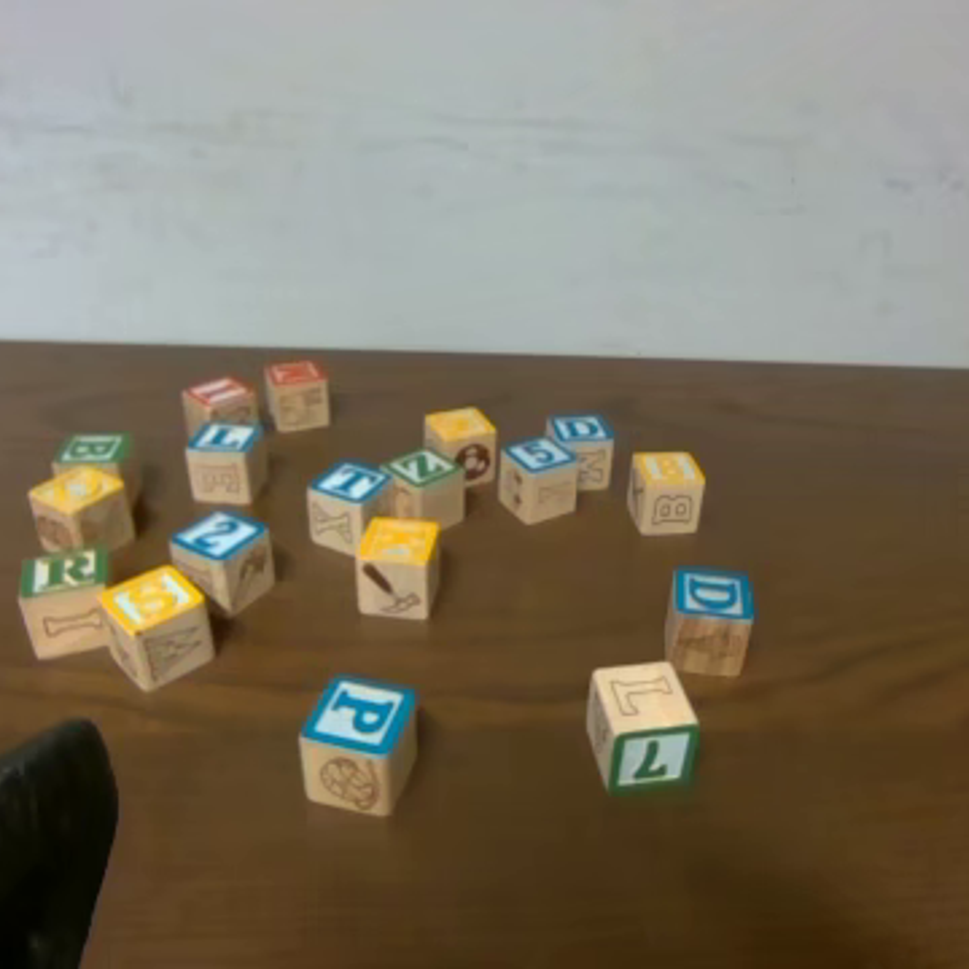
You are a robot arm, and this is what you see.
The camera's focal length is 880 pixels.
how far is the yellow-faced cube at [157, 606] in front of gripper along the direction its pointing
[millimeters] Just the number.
200

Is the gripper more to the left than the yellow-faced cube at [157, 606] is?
nope

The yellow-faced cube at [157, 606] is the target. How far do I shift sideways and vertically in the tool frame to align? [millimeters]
left by 145 / down by 104

